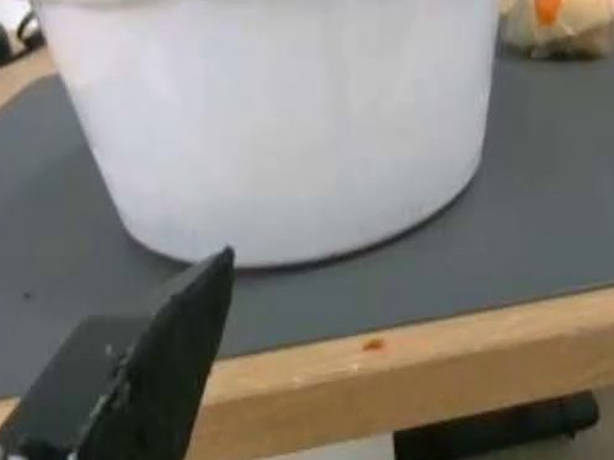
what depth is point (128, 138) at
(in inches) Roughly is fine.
10 inches
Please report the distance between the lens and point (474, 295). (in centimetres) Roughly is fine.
23 centimetres
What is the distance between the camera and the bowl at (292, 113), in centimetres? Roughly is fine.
23 centimetres
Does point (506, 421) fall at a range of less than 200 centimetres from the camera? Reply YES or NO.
YES
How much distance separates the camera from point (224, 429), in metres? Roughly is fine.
0.22 metres
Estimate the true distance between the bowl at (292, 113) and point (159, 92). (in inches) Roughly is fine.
2 inches
